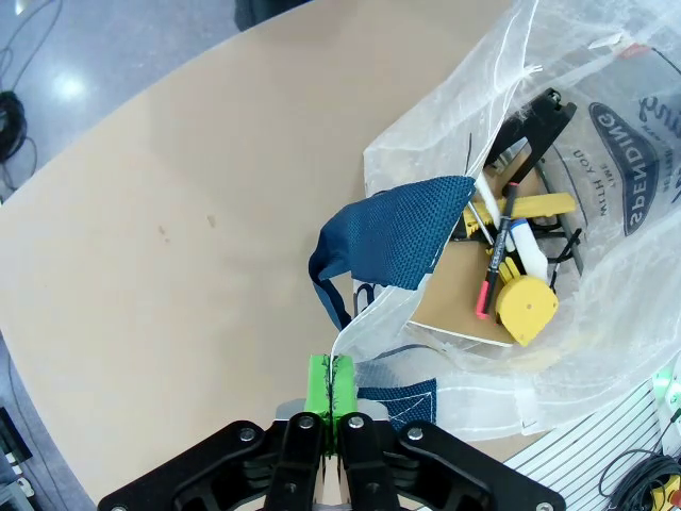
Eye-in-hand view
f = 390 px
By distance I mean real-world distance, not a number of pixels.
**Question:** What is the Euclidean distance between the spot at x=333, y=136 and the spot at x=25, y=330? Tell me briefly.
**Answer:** Somewhere around 18.6 in.

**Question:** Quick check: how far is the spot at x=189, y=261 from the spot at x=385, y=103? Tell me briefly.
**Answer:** About 10.6 in.

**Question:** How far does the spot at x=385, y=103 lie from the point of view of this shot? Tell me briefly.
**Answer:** That's 15.3 in.

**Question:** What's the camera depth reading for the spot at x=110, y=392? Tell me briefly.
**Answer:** It's about 15.4 in away.

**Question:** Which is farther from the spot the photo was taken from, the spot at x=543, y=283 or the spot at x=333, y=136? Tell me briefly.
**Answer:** The spot at x=333, y=136, I'd say.

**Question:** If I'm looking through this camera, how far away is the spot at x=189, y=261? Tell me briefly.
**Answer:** Its depth is about 15.4 in.

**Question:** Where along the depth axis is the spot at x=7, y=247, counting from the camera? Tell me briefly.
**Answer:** Its depth is about 15.2 in.

